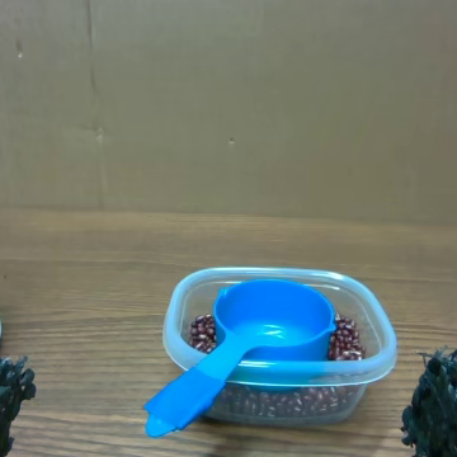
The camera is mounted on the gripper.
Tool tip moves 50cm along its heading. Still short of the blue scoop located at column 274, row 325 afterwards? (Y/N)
N.
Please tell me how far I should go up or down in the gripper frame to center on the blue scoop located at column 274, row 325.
14.4cm down.
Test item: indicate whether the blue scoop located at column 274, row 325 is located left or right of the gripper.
Right.
